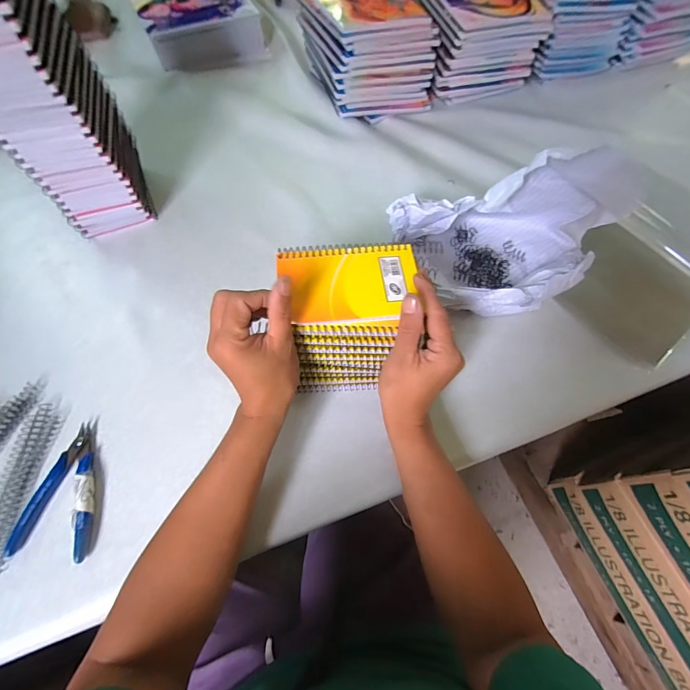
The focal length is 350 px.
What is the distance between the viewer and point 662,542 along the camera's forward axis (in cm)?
64.2

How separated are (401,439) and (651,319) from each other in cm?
34.5

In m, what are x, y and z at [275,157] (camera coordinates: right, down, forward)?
(-0.107, -0.288, 0.543)

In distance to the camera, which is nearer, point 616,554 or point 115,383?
point 115,383

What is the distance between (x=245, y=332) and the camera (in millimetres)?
276

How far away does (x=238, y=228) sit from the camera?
49.5 centimetres

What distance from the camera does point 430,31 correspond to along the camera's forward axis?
1.753 feet

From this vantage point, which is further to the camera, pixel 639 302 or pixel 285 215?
pixel 285 215

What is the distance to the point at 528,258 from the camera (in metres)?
0.46

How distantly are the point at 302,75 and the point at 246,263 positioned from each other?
423mm

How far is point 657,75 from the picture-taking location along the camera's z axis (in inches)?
25.85

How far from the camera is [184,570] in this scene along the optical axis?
26.3 centimetres

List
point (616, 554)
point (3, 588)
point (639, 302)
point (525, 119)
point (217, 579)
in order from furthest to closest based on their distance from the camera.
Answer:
point (616, 554)
point (525, 119)
point (639, 302)
point (3, 588)
point (217, 579)

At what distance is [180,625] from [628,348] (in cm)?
51.4

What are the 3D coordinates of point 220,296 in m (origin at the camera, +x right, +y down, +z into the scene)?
(-0.100, -0.039, 0.284)

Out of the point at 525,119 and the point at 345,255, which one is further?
the point at 525,119

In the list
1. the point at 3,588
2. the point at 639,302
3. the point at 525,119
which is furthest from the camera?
the point at 525,119

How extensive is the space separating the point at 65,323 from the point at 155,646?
1.196ft

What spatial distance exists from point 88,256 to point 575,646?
141.4 centimetres

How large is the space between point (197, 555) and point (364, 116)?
0.66 meters

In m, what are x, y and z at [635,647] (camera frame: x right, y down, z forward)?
(0.659, 0.686, 0.802)

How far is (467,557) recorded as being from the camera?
0.29 metres

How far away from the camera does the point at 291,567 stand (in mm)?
504
